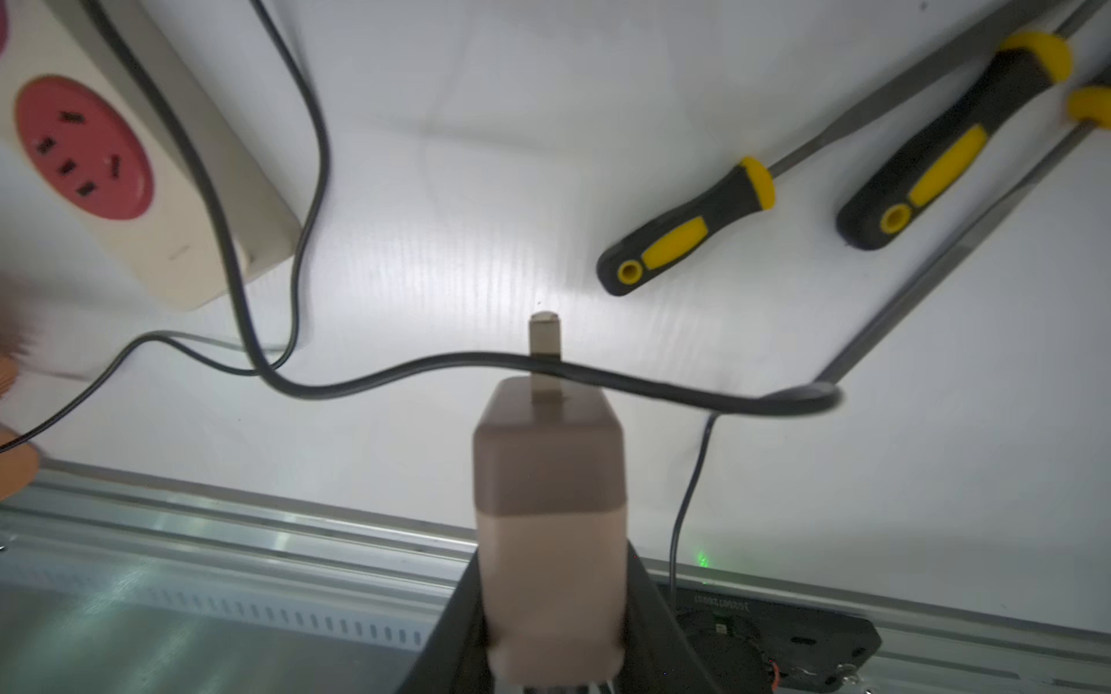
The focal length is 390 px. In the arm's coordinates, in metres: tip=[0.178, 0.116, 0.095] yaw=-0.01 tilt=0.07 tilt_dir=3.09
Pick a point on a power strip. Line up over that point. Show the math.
Power strip: pixel (90, 136)
Where the gripper would land: (567, 365)
Error right in the picture ≈ -0.145 m
Error up in the picture ≈ 0.087 m
Picture right, in the arm's axes = (cos(yaw), sin(yaw)) = (cos(-0.01), sin(-0.01)) = (1.000, -0.010)
Picture up, in the arm's axes = (-sin(yaw), cos(yaw)) = (0.010, 1.000)
Move = error right × picture right + error up × picture up = -0.145 × (1.000, -0.010) + 0.087 × (0.010, 1.000) = (-0.144, 0.088) m
Target = tip + move = (0.178, 0.116) + (-0.144, 0.088) = (0.034, 0.204) m
Length of the move = √((-0.144)² + 0.088²) = 0.169 m
Already lined up (within 0.02 m)? 0.169 ≥ 0.02, so no
